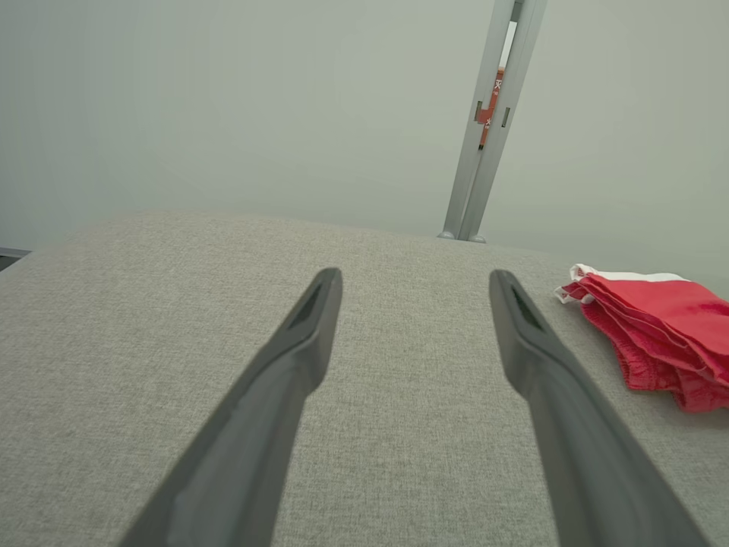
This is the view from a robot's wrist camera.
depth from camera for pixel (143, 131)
0.697 metres
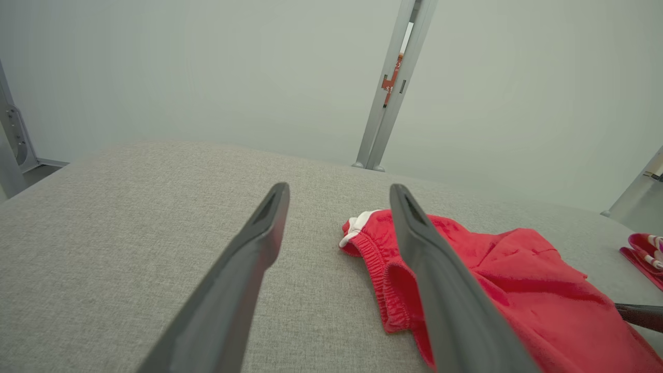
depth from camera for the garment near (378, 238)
0.239 metres
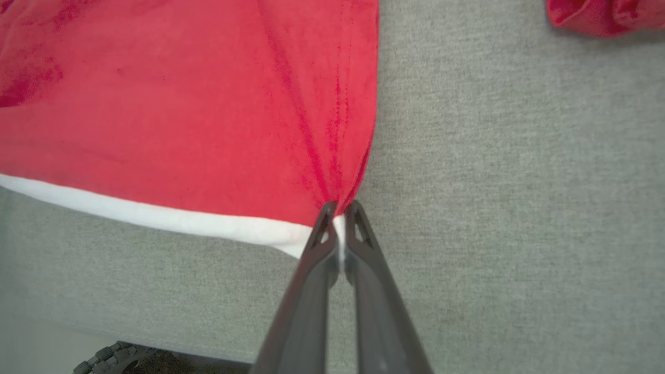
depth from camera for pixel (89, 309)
0.170 metres
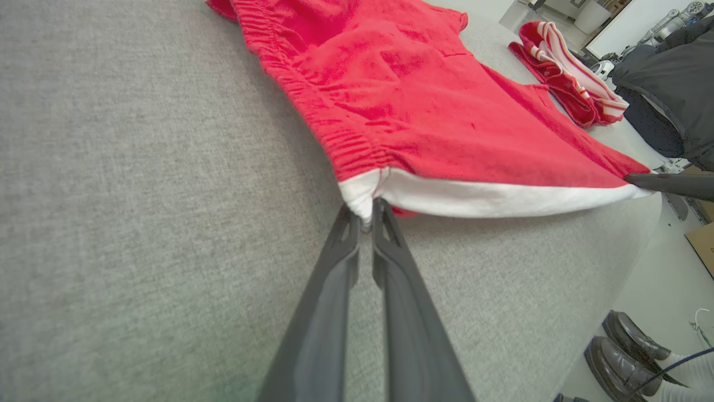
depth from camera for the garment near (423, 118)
0.181 metres
